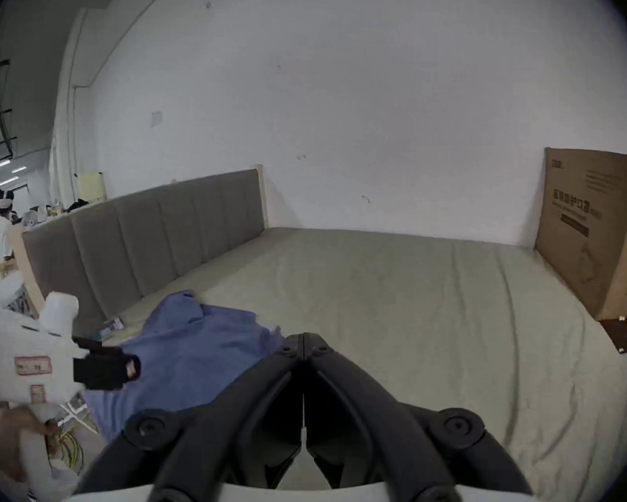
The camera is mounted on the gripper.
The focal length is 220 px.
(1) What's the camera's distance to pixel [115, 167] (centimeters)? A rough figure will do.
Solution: 196 centimeters.
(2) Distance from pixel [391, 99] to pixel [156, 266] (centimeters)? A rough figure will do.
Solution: 119 centimeters.
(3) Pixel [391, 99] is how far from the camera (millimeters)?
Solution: 808 millimeters.
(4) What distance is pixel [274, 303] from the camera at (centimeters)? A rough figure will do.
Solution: 58 centimeters.
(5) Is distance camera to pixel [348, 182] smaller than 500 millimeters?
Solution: No.
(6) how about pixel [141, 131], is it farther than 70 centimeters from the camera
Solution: Yes.
